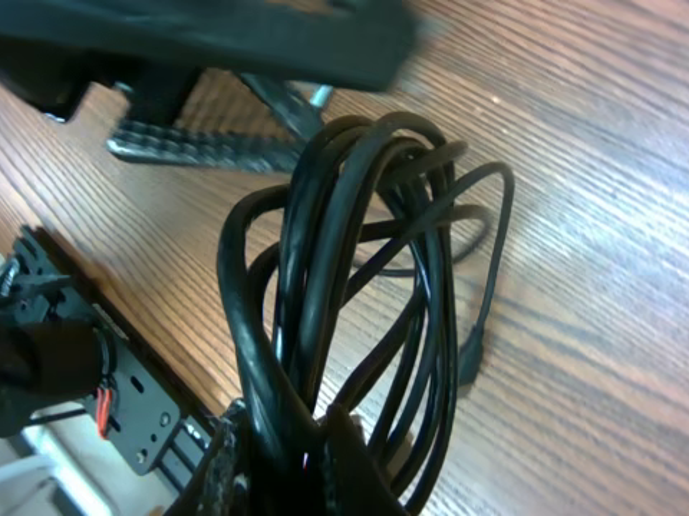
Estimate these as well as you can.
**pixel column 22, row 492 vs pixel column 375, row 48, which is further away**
pixel column 22, row 492

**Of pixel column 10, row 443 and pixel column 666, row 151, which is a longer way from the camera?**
pixel column 10, row 443

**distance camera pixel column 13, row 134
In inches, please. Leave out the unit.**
17.7

